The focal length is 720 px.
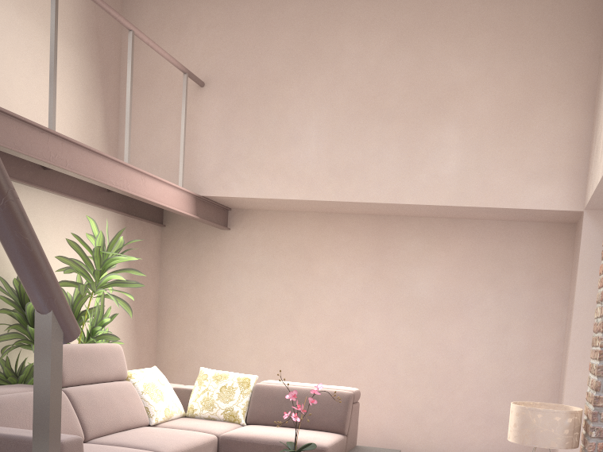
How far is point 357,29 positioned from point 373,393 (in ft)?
10.4

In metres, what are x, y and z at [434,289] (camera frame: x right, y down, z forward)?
(1.24, 0.57, 6.75)

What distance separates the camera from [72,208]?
6214mm

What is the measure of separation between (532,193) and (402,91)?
1378mm

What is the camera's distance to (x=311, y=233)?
7.17 meters

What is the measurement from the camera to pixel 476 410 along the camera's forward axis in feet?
21.2

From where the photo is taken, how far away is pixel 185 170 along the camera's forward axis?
687cm

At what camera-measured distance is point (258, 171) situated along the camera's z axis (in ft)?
21.9

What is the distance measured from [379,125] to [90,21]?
2.53m

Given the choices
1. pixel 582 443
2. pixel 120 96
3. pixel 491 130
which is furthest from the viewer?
pixel 120 96

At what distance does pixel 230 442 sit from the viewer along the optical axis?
15.8ft

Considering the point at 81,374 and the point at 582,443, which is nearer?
the point at 582,443

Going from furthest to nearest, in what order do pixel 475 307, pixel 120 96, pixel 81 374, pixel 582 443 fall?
1. pixel 120 96
2. pixel 475 307
3. pixel 81 374
4. pixel 582 443

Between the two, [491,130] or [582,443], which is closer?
[582,443]

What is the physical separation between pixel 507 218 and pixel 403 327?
1.37 meters

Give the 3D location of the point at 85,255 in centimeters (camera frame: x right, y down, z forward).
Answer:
(-155, 23, 546)

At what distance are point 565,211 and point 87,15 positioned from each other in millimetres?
4234

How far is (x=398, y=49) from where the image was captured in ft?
21.2

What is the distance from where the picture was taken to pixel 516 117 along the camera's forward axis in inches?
240

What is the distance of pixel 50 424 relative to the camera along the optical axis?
3.75 ft

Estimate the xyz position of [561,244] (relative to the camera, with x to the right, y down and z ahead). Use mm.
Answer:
(2333, 141, 6478)

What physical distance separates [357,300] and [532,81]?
7.92 ft

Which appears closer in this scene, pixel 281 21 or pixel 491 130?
pixel 491 130
